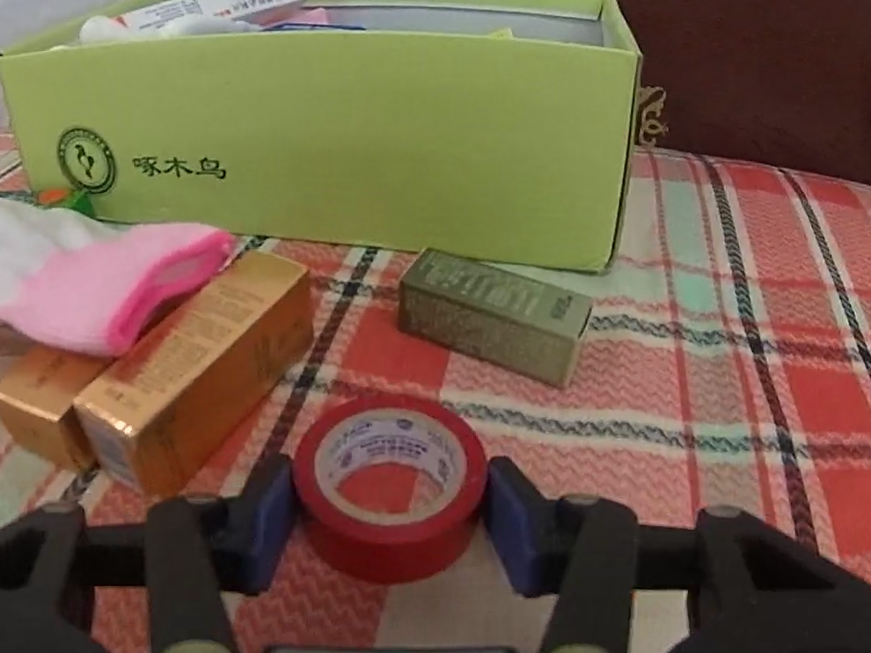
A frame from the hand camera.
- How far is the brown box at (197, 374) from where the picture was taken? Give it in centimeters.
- I'd estimate 16.4 centimeters.
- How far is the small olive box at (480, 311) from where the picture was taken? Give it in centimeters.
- I'd estimate 20.3 centimeters.
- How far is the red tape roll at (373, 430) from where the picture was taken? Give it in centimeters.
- I'd estimate 14.8 centimeters.
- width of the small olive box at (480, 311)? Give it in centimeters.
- 3.0 centimeters
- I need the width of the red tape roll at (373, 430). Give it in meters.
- Around 0.038 meters across.
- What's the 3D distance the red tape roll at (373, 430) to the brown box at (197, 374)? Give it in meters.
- Close to 0.050 meters.
